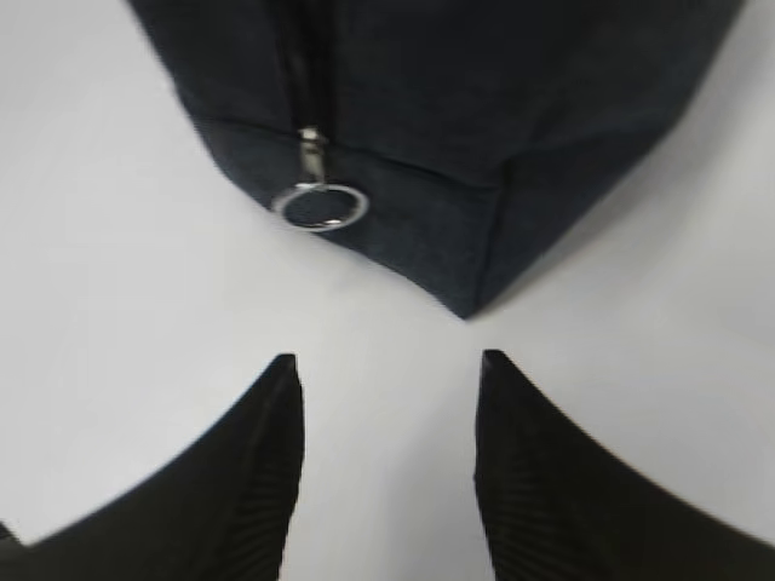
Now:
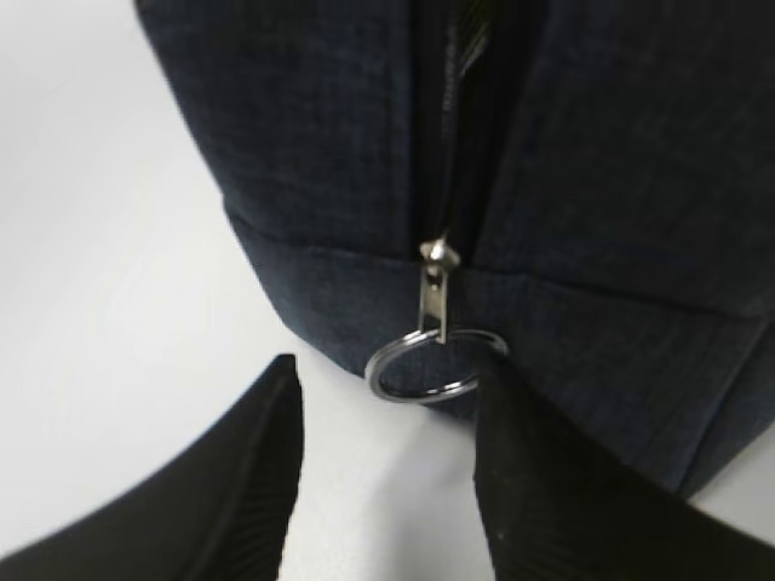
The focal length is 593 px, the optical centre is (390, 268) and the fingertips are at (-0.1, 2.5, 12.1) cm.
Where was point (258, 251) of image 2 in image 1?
[200, 124]
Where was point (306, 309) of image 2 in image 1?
[236, 166]
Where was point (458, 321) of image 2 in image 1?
[330, 178]
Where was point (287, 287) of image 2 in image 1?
[222, 150]
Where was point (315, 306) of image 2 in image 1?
[241, 164]
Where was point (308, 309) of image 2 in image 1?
[236, 166]
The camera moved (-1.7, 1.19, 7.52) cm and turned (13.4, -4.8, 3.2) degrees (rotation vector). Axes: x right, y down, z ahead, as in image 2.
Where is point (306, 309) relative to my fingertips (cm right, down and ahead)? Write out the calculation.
Match in image 1: (236, 166)
Lens distortion: small
Without the rotation = (236, 166) rotated by (-13.4, 4.8, -3.2) degrees = (288, 313)
Disparity in x = 288 - 306 = -18 px
Pixels from centre = 288 - 390 = -102 px
Depth = (focal length × move right - pixels from centre × move ahead) / disparity = (593 × (-1.7) - (-102) × 7.52) / (-18) = (-1008.1 - (-767.04)) / (-18) = -241.06 / (-18) = 13.4 cm
Right of the camera = (x - centre x) × depth / focal length = (306 - 390) × 13.4 / 593 = -1.9 cm
Down from the camera = (y - centre y) × depth / focal length = (309 - 268) × 13.4 / 593 = 0.9 cm
Offset = (right, down, depth) - fingertips = (-1.9, 0.9, 13.4) - (-0.1, 2.5, 12.1) = (-1.8, -1.6, 1.3) cm
If I closed now, would that point be between the fingertips? no
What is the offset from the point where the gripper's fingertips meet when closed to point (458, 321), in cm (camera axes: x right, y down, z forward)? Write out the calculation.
Match in image 1: (330, 178)
Lens distortion: small
Without the rotation = (330, 178) rotated by (-13.4, 4.8, -3.2) degrees = (379, 320)
Disparity in x = 379 - 458 = -79 px
Pixels from centre = 379 - 390 = -11 px
Depth = (focal length × move right - pixels from centre × move ahead) / disparity = (593 × (-1.7) - (-11) × 7.52) / (-79) = (-1008.1 - (-82.72)) / (-79) = -925.38 / (-79) = 11.7 cm
Right of the camera = (x - centre x) × depth / focal length = (458 - 390) × 11.7 / 593 = 1.3 cm
Down from the camera = (y - centre y) × depth / focal length = (321 - 268) × 11.7 / 593 = 1.0 cm
Offset = (right, down, depth) - fingertips = (1.3, 1.0, 11.7) - (-0.1, 2.5, 12.1) = (1.4, -1.5, -0.4) cm
If I closed now, would that point be between the fingertips? maybe
